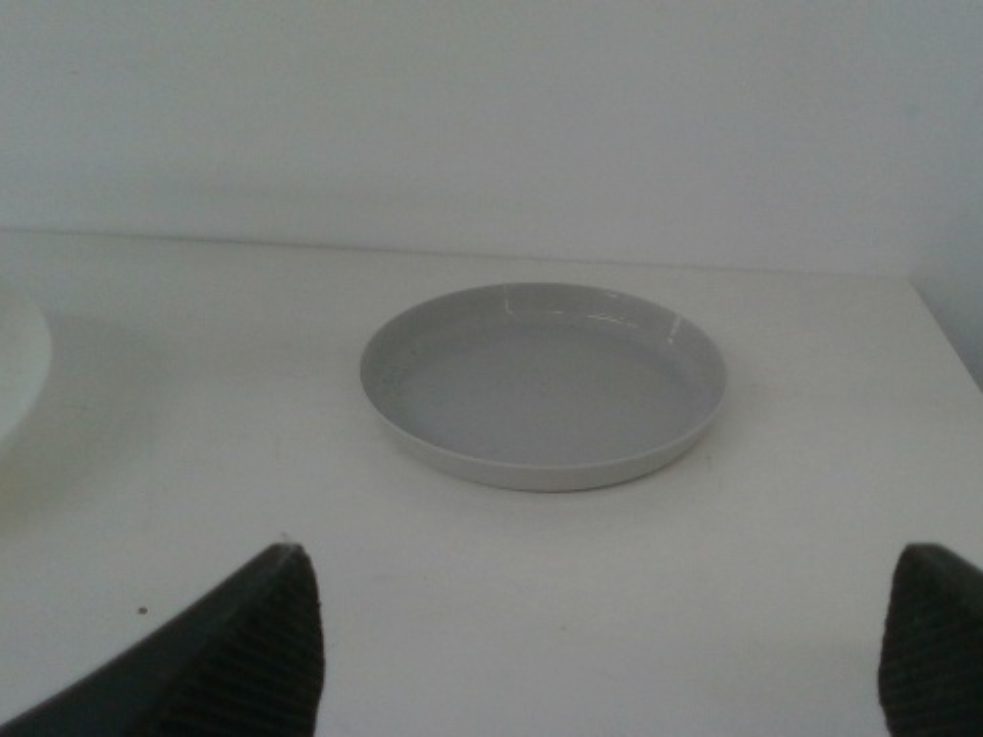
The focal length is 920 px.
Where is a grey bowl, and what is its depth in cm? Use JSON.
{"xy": [543, 385], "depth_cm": 47.7}
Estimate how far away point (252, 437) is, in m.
0.434
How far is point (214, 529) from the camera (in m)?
0.374
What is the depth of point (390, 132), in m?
0.591
